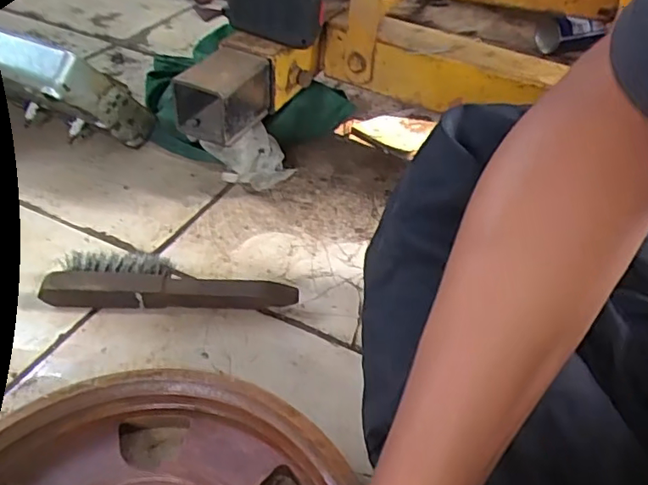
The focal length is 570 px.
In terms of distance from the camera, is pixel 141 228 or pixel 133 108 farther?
pixel 133 108

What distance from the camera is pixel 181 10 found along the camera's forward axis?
1.041 m

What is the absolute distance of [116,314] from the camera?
0.534m

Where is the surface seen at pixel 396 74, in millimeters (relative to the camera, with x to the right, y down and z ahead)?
(86, -199, 667)

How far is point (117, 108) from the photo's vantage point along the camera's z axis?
2.167 ft

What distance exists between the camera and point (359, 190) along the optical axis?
716 mm

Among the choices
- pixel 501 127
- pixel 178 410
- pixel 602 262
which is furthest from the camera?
pixel 178 410

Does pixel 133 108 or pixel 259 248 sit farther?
pixel 133 108

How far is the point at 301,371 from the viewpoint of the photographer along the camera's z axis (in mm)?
502

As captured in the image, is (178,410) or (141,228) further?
(141,228)

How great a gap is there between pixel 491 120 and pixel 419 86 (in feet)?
0.988

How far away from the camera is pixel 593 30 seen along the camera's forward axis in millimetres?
988

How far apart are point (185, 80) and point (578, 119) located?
39.7 cm

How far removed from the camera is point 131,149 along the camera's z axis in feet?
2.375

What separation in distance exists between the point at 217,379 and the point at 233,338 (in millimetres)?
92

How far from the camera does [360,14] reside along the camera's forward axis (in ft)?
2.297

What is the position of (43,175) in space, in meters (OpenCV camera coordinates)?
(-0.334, -0.080, 0.673)

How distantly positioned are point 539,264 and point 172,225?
0.462 m

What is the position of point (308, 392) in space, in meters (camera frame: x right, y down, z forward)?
(-0.013, 0.129, 0.485)

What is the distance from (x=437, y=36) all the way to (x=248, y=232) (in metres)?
0.319

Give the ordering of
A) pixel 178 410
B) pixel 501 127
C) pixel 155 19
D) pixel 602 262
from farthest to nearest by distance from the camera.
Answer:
pixel 155 19 > pixel 178 410 > pixel 501 127 > pixel 602 262

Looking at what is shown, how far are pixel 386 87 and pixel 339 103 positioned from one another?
0.242ft

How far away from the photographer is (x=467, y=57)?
634mm
